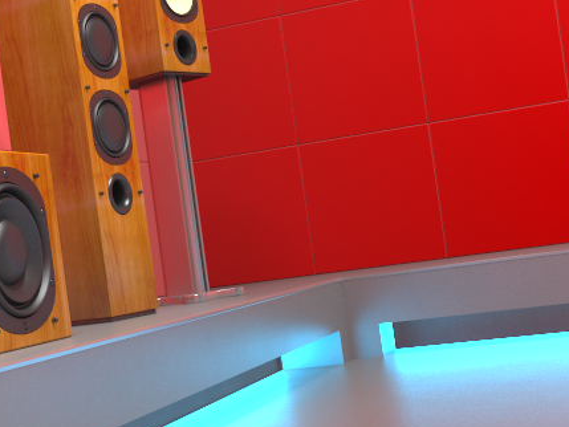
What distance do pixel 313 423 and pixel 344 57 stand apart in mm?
2264

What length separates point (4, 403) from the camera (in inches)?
65.2

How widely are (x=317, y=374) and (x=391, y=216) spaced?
119cm

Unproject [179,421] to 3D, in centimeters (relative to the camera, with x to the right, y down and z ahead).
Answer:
(-24, 48, 272)

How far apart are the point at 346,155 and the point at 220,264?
0.65 m

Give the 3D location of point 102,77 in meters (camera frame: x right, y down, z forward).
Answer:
(-0.43, -0.32, 2.79)

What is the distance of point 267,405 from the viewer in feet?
9.22

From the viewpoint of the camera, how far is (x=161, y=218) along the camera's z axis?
3350 mm

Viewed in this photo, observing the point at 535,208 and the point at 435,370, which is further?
the point at 535,208

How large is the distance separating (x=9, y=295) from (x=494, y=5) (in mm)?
2701

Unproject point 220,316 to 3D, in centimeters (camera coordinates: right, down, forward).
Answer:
(-14, 22, 257)

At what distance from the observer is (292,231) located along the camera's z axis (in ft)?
14.8

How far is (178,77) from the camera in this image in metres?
3.33

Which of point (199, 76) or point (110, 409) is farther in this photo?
point (199, 76)

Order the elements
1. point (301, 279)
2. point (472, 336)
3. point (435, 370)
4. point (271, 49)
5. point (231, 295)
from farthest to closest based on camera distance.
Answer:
1. point (271, 49)
2. point (301, 279)
3. point (472, 336)
4. point (231, 295)
5. point (435, 370)

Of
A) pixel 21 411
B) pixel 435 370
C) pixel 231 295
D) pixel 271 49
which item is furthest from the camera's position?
pixel 271 49

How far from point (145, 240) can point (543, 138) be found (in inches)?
74.8

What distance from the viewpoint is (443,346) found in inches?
144

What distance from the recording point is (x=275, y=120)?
4.52 m

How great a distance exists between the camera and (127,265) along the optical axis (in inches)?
109

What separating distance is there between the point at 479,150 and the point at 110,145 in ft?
6.22

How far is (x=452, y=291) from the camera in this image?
3.54m

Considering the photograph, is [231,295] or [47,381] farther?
[231,295]
